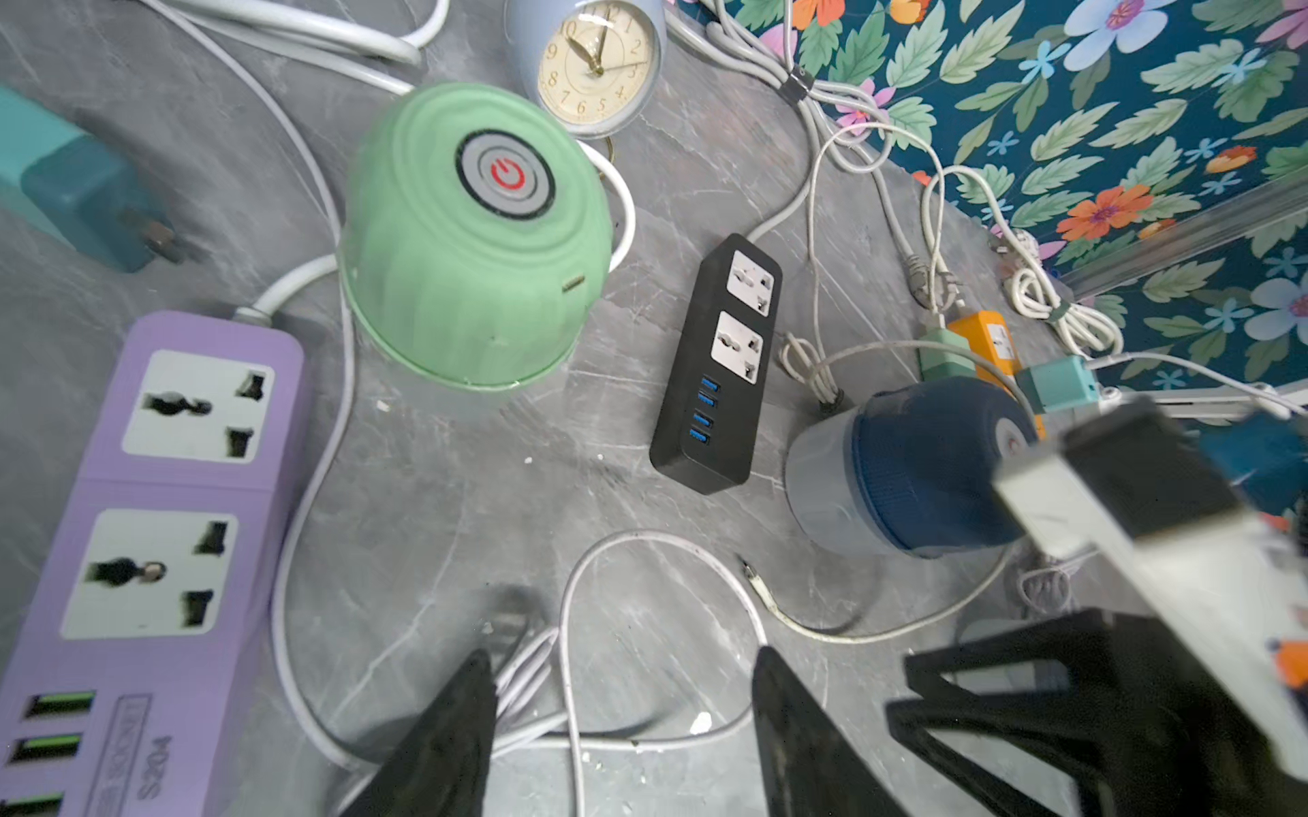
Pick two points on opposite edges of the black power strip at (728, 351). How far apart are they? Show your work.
Real size: about 16.0 cm
Endpoints: (692, 488), (756, 247)
Size in pixels = sqrt((756 - 692)^2 + (488 - 247)^2) = 249 px
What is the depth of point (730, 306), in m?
0.284
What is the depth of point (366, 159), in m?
0.122
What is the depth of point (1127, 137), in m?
0.495
